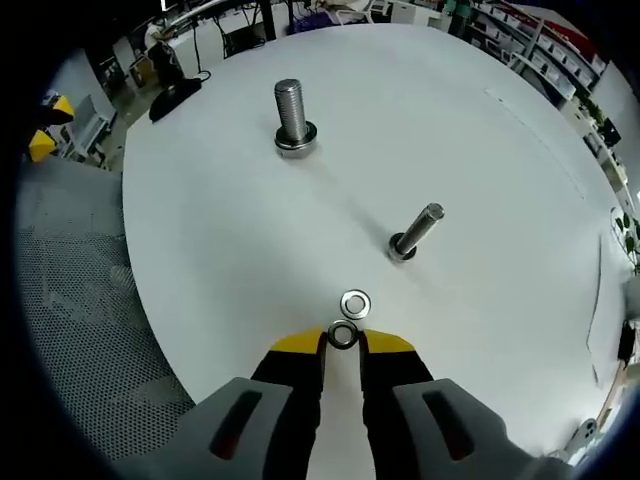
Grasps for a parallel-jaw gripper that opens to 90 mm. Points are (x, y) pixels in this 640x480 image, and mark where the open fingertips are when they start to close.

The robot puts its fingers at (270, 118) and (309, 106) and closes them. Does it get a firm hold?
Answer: Yes

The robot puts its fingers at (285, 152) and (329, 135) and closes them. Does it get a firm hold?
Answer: No

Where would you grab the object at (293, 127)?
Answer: [[258, 133], [326, 105]]

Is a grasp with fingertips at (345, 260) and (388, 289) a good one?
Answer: No

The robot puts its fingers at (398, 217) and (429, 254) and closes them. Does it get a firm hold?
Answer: Yes

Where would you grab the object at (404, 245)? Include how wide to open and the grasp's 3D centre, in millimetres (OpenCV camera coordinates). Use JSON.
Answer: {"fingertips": [[410, 211], [414, 264]], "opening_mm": 32, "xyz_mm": [44, -2, 112]}

